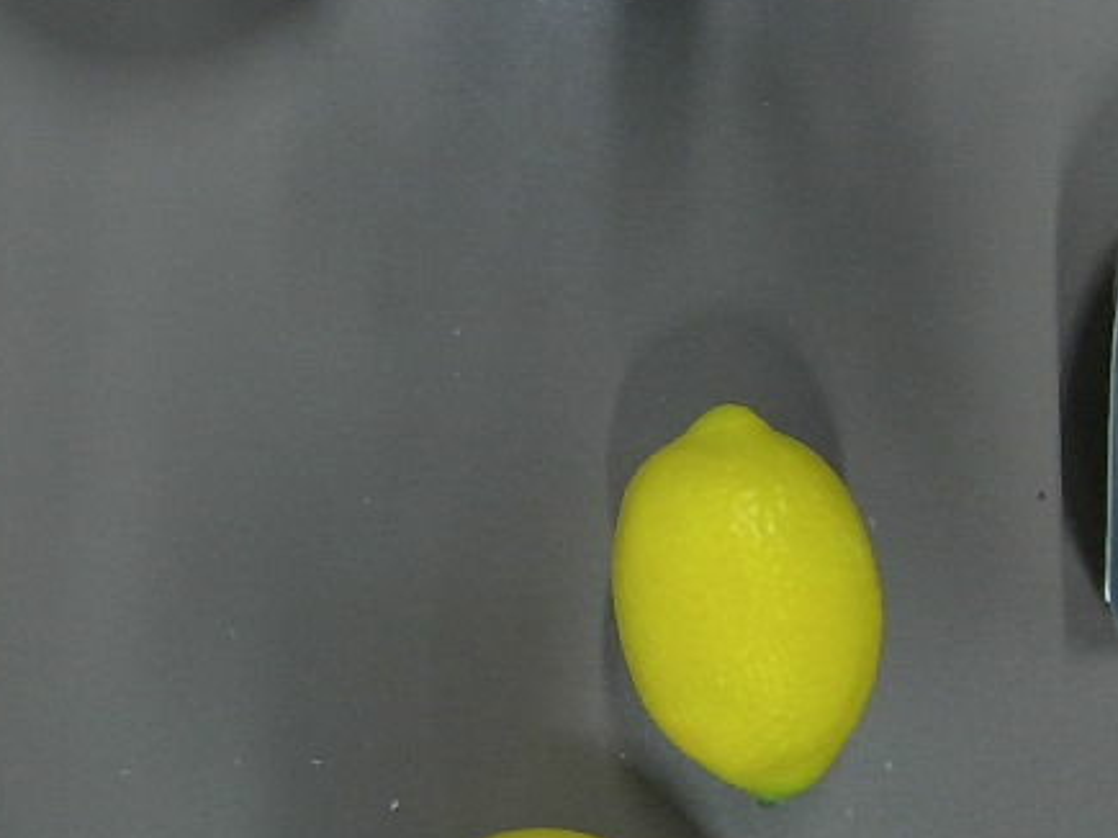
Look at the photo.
Tell me the width of the lemon at [749, 595] in the real world. -> 6.9 cm
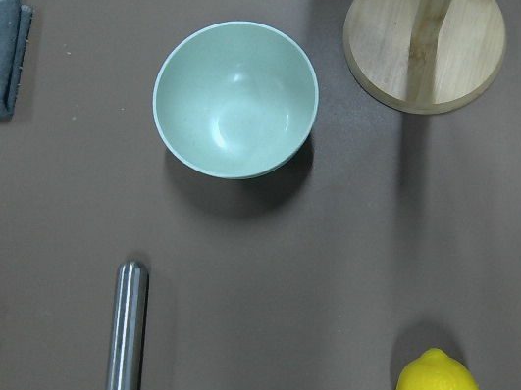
Tell me the width of the pale green bowl at [236, 89] in the real world. -> 13.4 cm
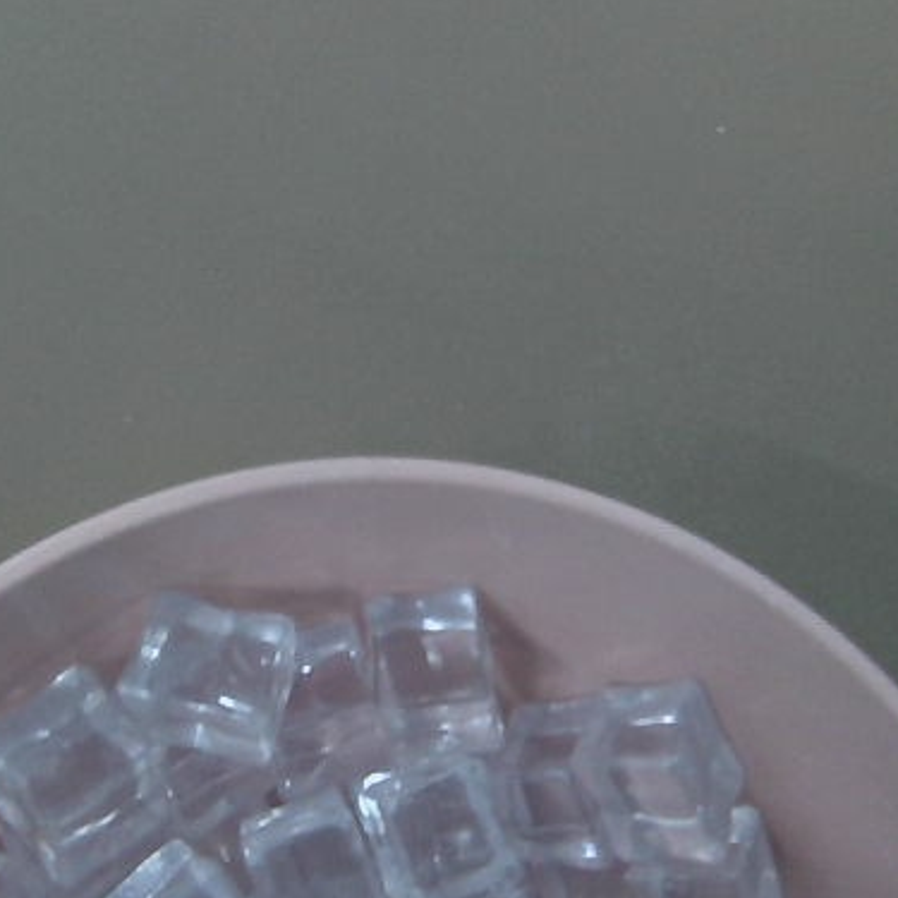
Tell me the width of the ice at [209, 676] in the real world. -> 2.6 cm
